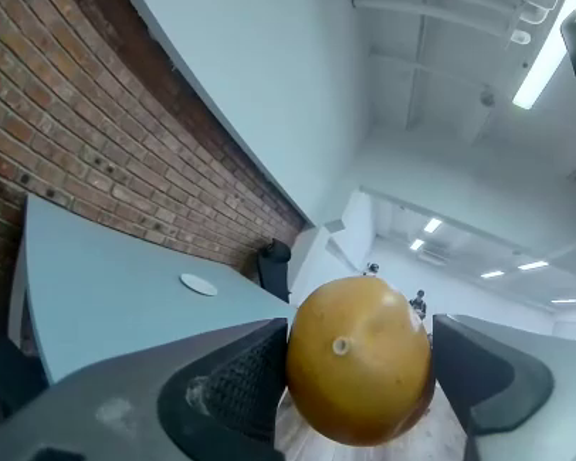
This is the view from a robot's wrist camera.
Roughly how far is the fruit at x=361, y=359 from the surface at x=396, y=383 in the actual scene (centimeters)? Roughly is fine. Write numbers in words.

two centimetres

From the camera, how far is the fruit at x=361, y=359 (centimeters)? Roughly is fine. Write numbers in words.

six centimetres

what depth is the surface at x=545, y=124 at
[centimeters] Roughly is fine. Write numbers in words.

one hundred five centimetres

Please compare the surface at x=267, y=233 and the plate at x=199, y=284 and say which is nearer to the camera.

the plate at x=199, y=284

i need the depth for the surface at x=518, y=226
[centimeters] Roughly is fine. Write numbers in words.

one hundred fifty centimetres

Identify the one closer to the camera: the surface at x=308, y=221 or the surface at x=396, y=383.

the surface at x=396, y=383

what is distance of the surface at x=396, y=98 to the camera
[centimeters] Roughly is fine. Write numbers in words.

one hundred ninety-seven centimetres

